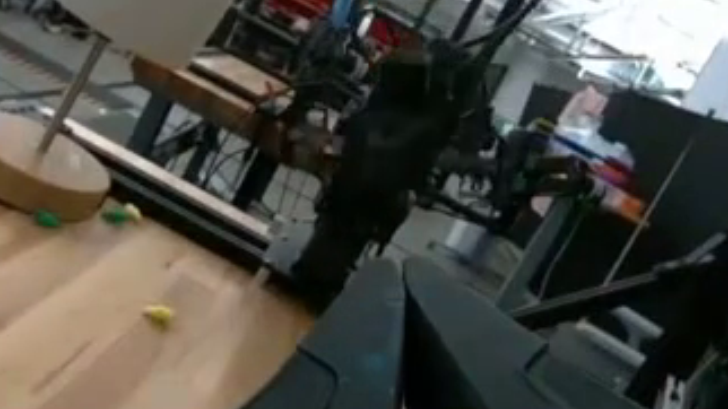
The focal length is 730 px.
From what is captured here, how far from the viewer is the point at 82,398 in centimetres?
43.8

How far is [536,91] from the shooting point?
16.726 ft

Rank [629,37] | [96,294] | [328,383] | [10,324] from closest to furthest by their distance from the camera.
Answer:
[328,383] < [10,324] < [96,294] < [629,37]

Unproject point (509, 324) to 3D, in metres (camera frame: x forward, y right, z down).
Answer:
(0.083, 0.016, 0.013)

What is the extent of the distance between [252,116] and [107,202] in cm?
108.8

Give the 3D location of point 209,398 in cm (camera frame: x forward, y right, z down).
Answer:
(51.1, -10.8, 13.5)

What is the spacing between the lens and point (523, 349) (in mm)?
77

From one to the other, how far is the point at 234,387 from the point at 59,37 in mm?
5654

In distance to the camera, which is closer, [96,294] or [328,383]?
[328,383]

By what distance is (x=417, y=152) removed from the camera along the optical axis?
630 mm

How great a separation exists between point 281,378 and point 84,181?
650 mm

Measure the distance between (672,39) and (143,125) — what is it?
4035 mm

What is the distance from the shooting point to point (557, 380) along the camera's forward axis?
7.0 cm

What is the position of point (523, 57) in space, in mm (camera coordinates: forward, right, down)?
(5233, 1134, -1051)

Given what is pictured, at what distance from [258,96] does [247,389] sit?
58.13 inches

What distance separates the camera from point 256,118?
5.928 feet

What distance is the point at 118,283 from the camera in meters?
0.594

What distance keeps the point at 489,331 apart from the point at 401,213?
67.3 centimetres

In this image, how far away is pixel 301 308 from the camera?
75.2 centimetres

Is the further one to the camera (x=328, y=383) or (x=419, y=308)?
(x=419, y=308)

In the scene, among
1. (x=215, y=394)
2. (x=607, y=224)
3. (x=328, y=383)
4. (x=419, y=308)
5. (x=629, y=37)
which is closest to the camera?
(x=328, y=383)

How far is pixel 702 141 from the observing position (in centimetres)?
402.9

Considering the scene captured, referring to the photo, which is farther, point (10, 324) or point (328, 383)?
point (10, 324)
